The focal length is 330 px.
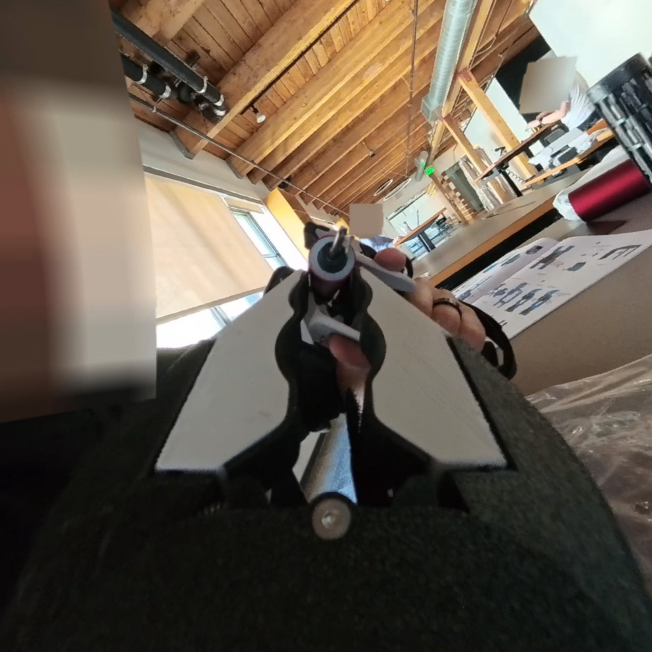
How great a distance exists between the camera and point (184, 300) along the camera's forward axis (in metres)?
2.409

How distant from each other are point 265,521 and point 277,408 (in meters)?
0.025

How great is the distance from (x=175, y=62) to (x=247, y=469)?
3.271 m

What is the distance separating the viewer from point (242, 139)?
4661mm

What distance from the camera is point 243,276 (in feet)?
11.024

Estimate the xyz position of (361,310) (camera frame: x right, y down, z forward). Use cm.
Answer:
(1.4, -0.7, 13.0)

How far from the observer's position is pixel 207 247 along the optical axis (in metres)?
3.108

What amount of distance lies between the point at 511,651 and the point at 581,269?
490mm

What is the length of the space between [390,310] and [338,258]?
0.041m

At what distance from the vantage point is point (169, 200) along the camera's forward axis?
3.007 m

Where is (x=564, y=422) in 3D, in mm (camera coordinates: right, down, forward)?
(158, 63, 222)

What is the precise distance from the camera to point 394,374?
0.273ft

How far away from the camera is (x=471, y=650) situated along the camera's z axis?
0.137 feet

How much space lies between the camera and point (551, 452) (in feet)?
0.215

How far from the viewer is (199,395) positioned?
3.11 inches

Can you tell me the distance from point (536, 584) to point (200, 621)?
0.044 m

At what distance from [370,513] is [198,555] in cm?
2.6

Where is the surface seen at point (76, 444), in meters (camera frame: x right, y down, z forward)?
(-0.198, 0.092, 0.278)
